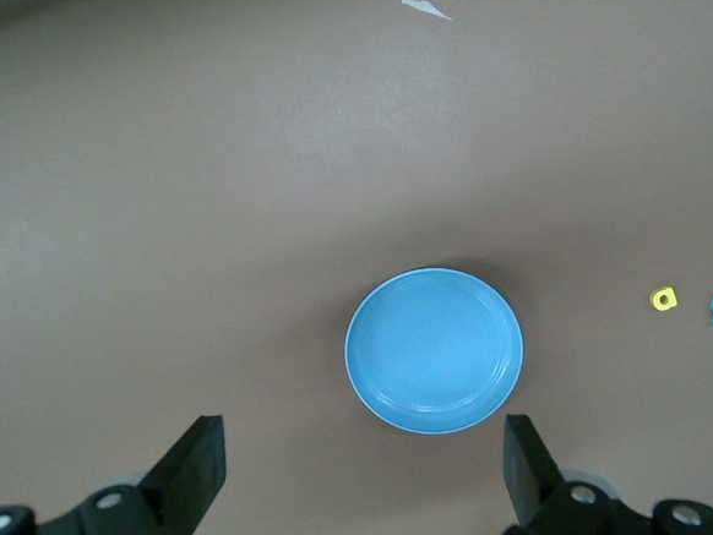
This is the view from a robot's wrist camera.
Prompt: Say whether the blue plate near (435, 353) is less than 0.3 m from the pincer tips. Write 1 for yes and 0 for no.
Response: 0

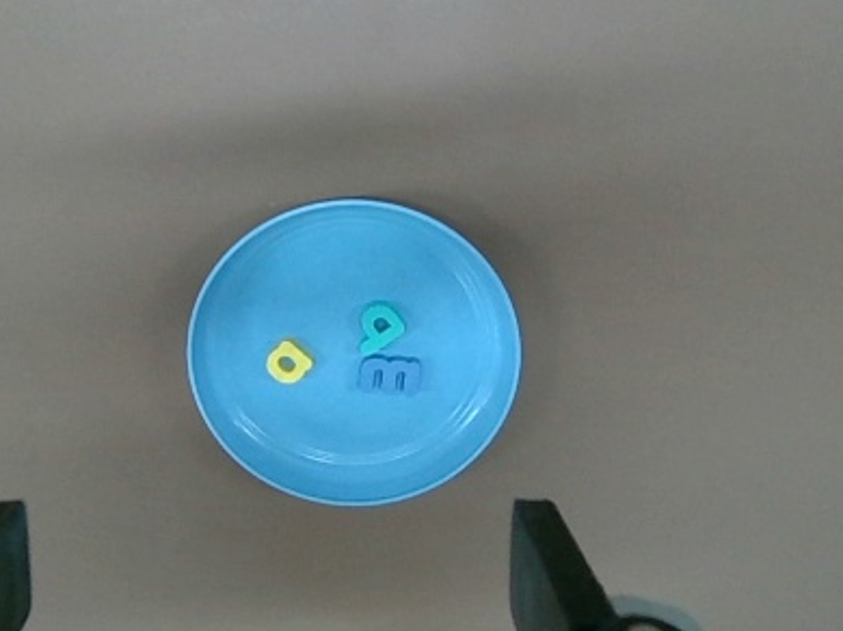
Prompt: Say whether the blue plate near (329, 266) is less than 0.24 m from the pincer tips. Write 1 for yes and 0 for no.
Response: 0

